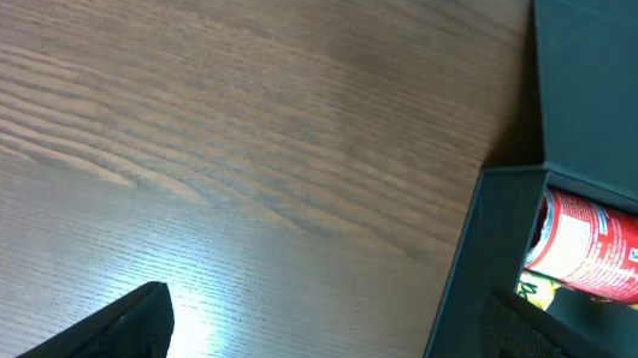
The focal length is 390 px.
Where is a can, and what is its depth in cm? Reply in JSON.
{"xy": [600, 250], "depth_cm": 26.2}
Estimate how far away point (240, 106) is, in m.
0.310
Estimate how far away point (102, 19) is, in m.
0.301
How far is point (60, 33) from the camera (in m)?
0.298
